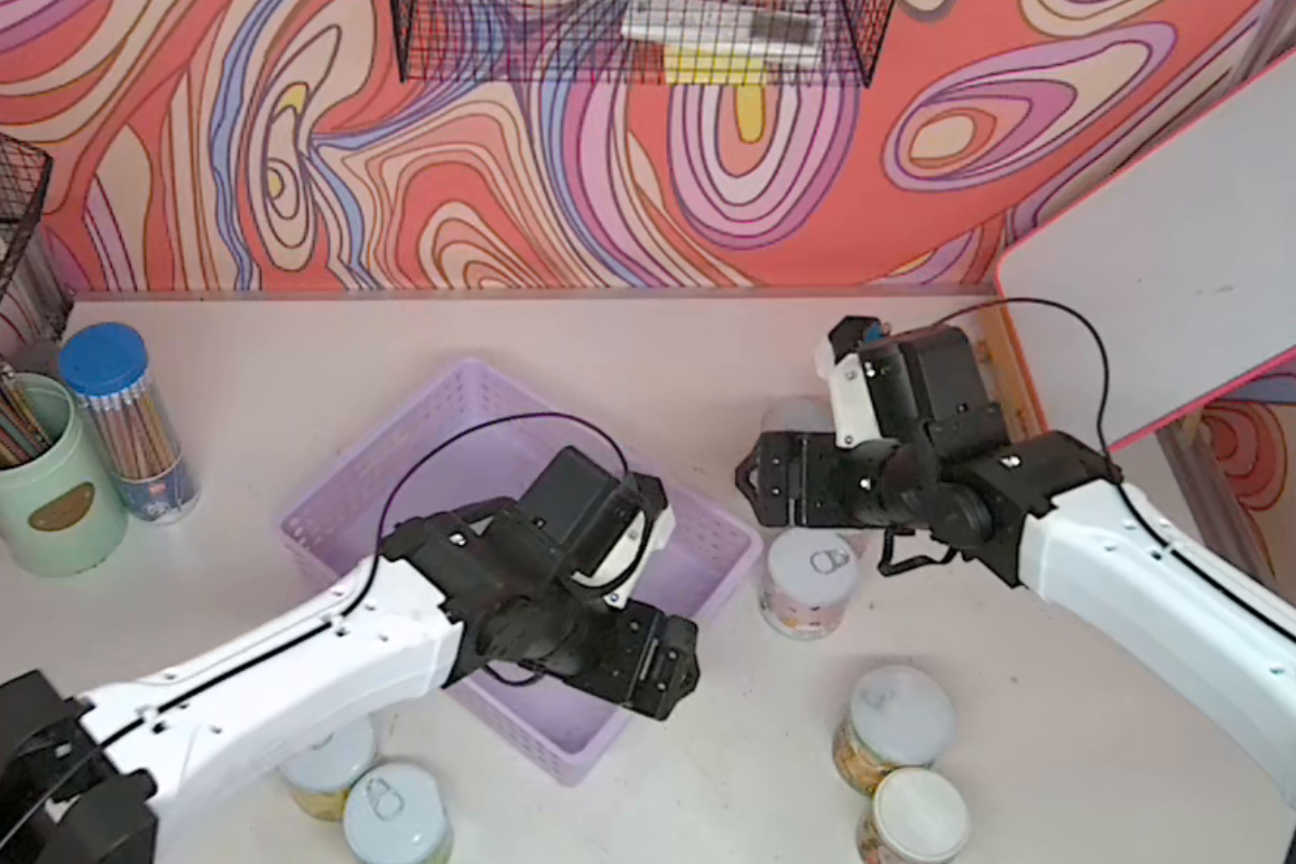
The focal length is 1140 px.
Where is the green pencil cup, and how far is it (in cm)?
(22, 452), 93.9 cm
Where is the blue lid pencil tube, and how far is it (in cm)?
(108, 368), 90.6 cm
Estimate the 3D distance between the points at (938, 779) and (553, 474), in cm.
40.0
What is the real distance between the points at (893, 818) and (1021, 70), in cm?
67.6
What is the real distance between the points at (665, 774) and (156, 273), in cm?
75.6
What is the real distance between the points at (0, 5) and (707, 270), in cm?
73.1
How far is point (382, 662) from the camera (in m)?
0.537
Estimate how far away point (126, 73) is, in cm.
106.1
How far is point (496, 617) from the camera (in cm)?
57.8
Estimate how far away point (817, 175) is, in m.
1.161
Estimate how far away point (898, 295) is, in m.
1.262
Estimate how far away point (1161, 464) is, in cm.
109.7
